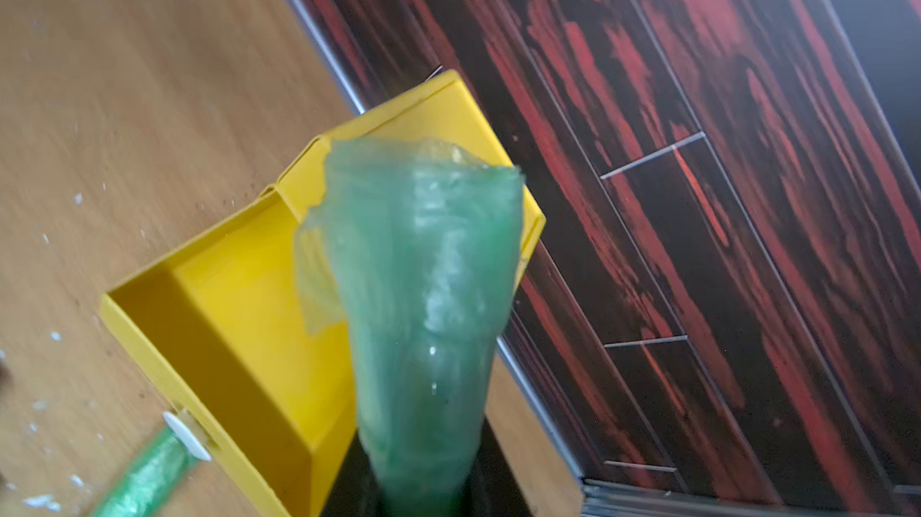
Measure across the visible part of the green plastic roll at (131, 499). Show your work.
Actual size ~ 3.2 cm
Edge pixels: (115, 486), (151, 516)
Size in the image = sqrt((151 - 115)**2 + (516 - 486)**2) = 47 px
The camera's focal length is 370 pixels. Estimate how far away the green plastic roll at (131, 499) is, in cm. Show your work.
Distance = focal length * actual size / size in the image = 370 * 3.2 / 47 = 25.2 cm
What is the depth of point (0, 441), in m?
0.253
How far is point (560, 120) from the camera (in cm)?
46.3
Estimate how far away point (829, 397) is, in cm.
42.4
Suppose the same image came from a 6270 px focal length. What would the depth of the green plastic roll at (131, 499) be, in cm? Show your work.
Distance = focal length * actual size / size in the image = 6270 * 3.2 / 47 = 426.9 cm
